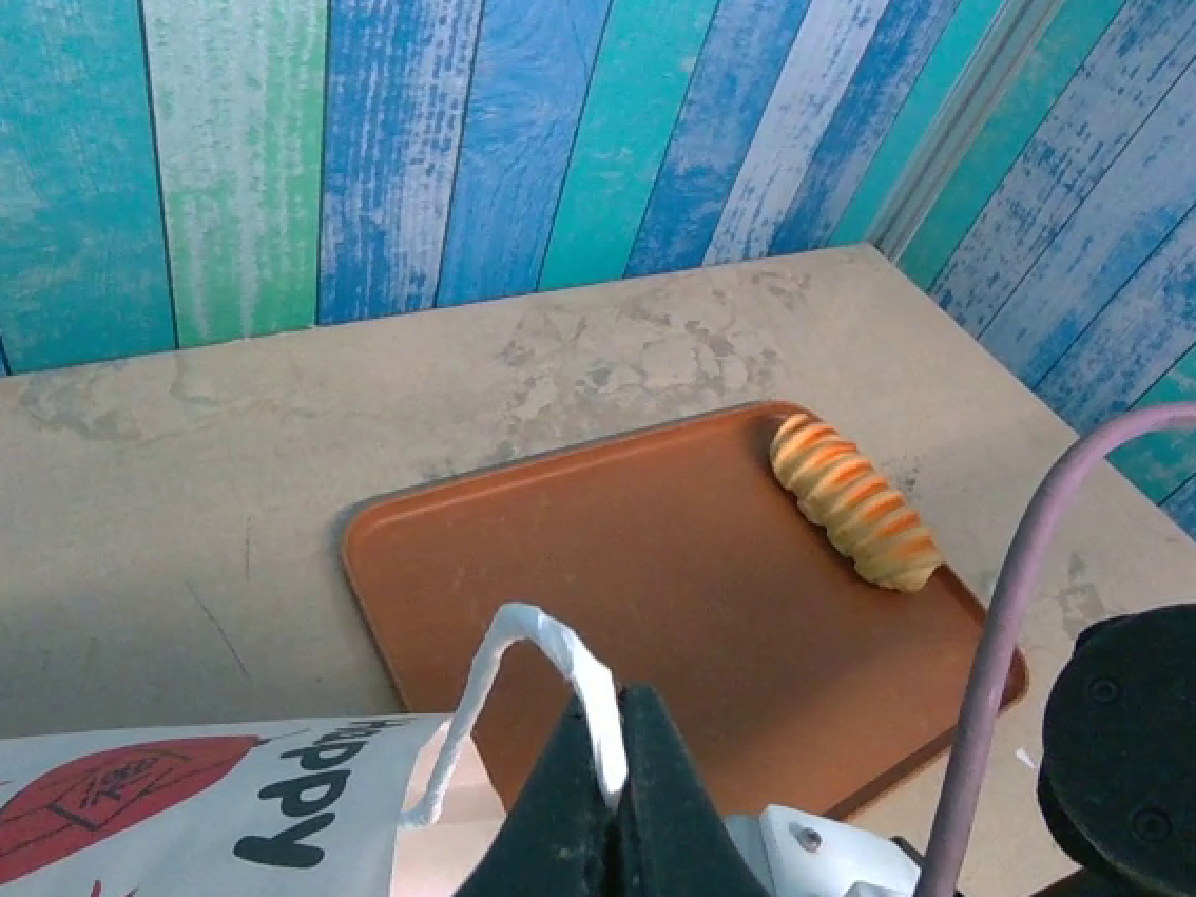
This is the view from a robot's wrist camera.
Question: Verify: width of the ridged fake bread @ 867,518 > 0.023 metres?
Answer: yep

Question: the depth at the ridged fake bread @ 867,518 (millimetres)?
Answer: 546 millimetres

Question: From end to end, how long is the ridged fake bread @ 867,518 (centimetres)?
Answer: 14.1 centimetres

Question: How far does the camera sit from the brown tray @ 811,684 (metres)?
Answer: 0.487 metres

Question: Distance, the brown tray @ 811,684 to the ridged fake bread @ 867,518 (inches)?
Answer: 4.8 inches

